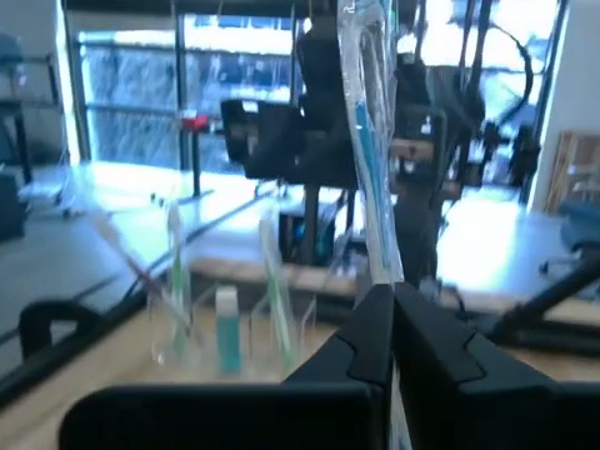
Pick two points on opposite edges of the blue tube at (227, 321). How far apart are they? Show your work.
True size ~ 10.1 cm
Endpoints: (226, 285), (229, 372)
Apparent size = sqrt((229 - 226)**2 + (372 - 285)**2) = 87 px
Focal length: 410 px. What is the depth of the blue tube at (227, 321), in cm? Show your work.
Depth = focal length * true size / apparent size = 410 * 10.1 / 87 = 47.6 cm
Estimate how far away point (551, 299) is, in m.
0.52
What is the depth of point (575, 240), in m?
2.17
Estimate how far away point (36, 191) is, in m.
3.63
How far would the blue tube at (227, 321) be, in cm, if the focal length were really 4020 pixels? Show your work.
Depth = focal length * true size / apparent size = 4020 * 10.1 / 87 = 466.7 cm
